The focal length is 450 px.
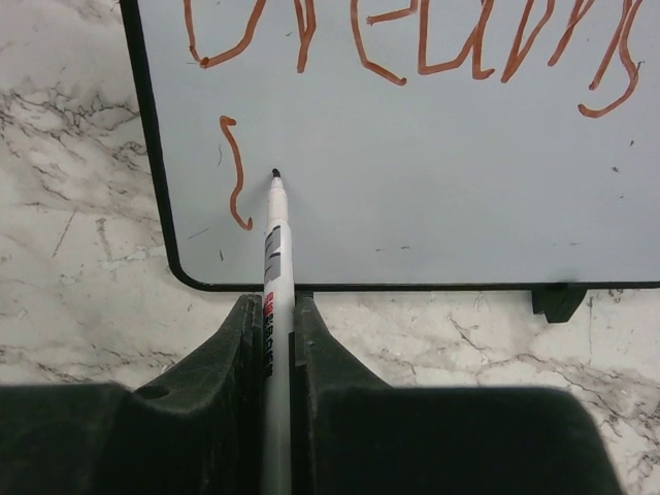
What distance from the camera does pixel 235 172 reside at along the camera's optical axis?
191 millimetres

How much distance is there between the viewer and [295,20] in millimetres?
152

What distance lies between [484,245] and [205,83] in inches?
6.24

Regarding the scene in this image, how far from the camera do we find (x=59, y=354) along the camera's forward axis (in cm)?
23.8

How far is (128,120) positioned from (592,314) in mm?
320

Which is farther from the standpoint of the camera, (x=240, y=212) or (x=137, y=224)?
(x=137, y=224)

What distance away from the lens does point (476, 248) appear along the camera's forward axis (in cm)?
23.9

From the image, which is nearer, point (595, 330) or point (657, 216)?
point (657, 216)

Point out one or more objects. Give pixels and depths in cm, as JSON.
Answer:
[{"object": "white marker", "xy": [275, 249], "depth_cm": 15.5}]

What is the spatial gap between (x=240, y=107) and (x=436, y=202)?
0.330 ft

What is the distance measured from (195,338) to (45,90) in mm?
178

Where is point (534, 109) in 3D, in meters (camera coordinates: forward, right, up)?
(0.187, 0.083, 0.056)

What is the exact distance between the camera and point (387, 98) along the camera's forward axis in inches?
6.93

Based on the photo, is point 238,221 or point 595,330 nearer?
point 238,221

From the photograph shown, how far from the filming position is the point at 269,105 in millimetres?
172

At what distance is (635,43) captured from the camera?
17.4 centimetres

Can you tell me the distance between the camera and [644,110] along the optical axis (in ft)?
0.64

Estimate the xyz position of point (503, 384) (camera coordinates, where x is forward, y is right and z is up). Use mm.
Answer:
(291, 110, -87)
